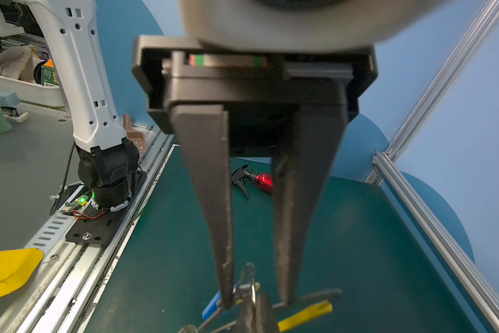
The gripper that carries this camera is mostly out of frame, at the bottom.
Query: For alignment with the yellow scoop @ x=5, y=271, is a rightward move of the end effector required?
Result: no
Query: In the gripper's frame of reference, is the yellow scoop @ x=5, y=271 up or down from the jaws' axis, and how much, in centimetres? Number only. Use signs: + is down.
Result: 15.9
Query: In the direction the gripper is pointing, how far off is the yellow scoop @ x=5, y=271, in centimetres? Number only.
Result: 16.2
